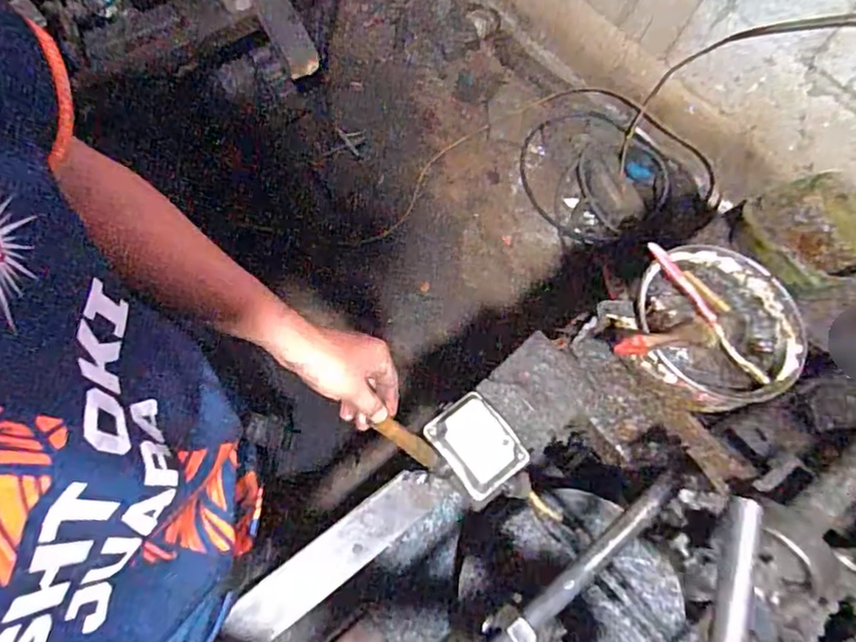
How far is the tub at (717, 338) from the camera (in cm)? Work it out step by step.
Edge pixels: (602, 315), (802, 315)
True span: about 22.1 cm
Span in pixels = 802 - 602 = 200 px
Focal length: about 590 px
Depth = focal length * true span / span in pixels = 590 * 22.1 / 200 = 65.2 cm
